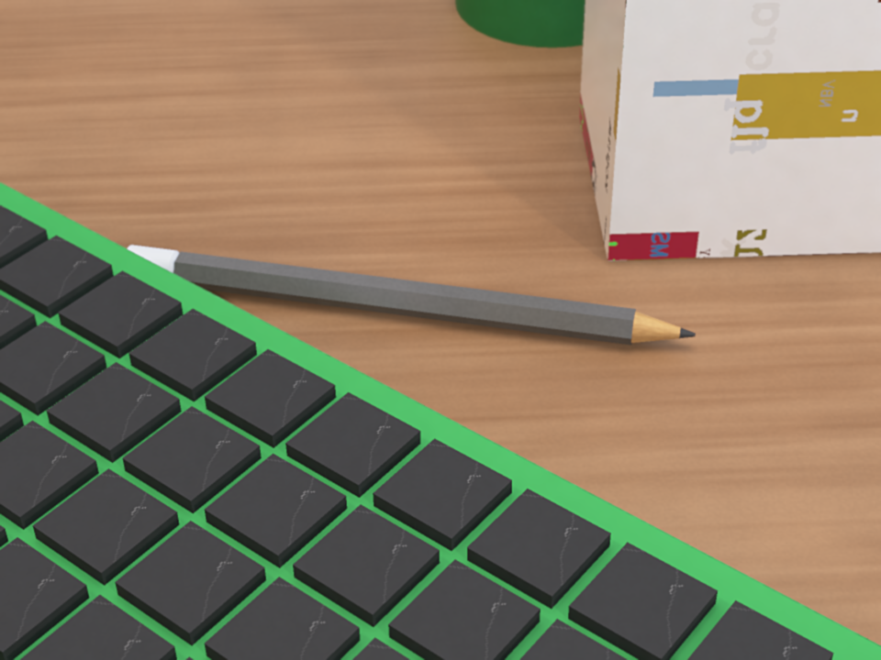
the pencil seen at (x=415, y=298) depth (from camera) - 29.8 cm.
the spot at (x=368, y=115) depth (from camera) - 36.2 cm.
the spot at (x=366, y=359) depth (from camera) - 29.3 cm.
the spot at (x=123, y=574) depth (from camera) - 23.3 cm.
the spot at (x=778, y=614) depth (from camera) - 22.6 cm.
